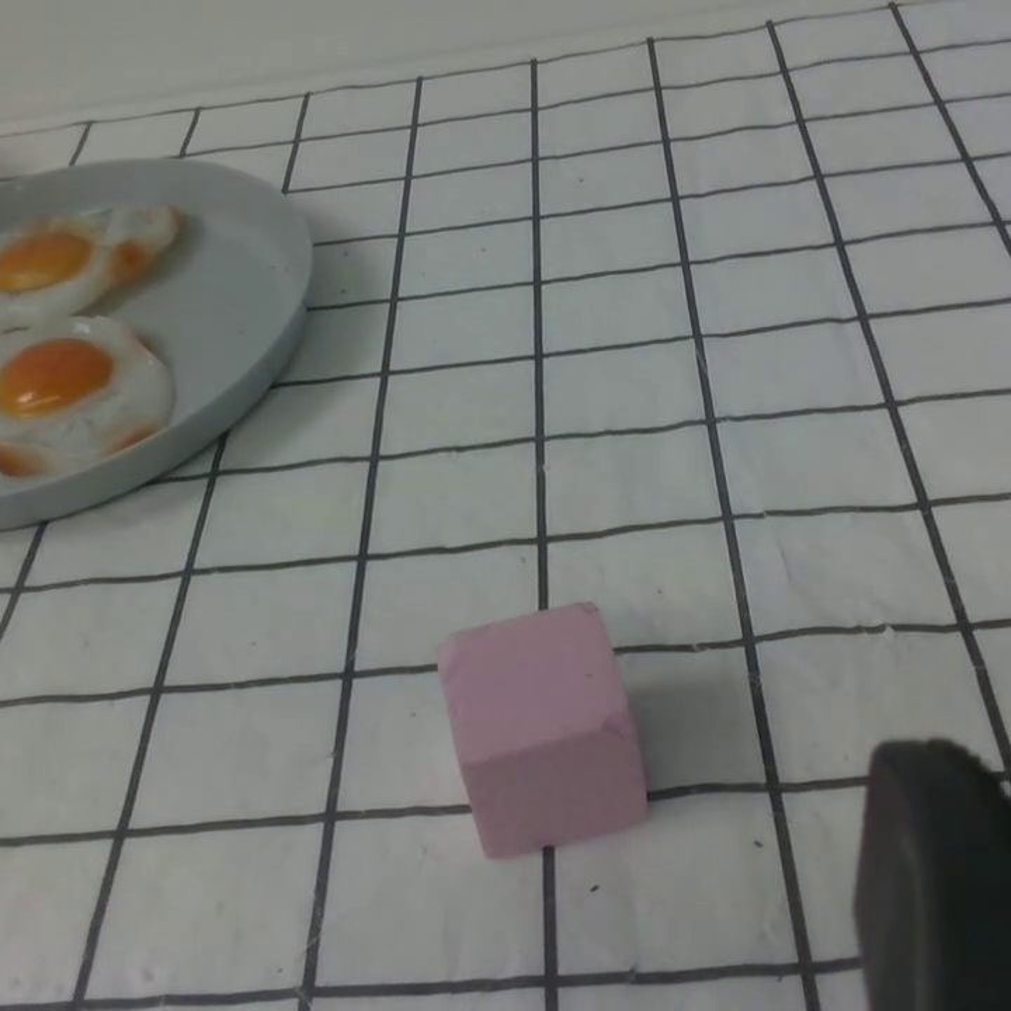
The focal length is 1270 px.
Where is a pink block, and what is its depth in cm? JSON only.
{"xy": [542, 723], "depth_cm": 24.3}
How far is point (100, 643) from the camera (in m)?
0.331
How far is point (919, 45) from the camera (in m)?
0.487
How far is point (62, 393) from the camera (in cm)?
39.7
